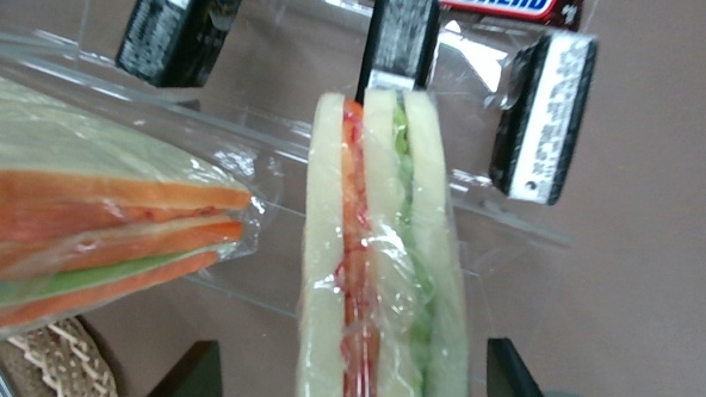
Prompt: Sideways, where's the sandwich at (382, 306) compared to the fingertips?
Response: 0.9 cm right

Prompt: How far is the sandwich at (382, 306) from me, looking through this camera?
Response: 13.3 cm

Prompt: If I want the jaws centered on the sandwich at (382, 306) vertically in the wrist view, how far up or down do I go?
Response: 2.1 cm up

